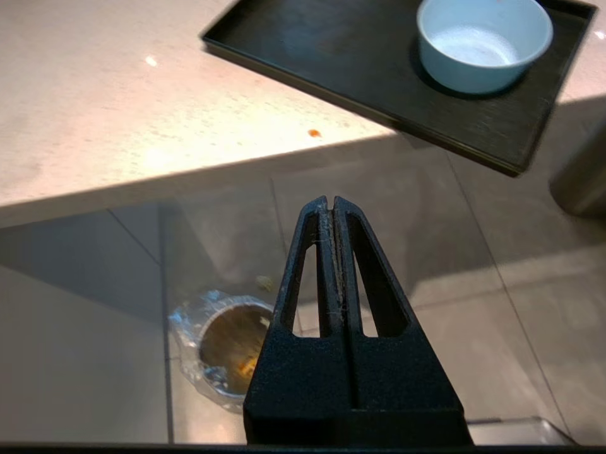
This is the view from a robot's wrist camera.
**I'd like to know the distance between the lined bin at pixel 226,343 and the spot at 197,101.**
0.612m

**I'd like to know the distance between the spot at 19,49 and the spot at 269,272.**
0.839m

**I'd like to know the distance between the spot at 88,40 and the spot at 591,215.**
1.388m

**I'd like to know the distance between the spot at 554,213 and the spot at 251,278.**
0.952m

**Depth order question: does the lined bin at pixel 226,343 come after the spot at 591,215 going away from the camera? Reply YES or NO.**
NO

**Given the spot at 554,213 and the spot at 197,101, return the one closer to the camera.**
the spot at 197,101

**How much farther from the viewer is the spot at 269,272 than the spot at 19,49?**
0.732m

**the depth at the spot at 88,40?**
0.474m

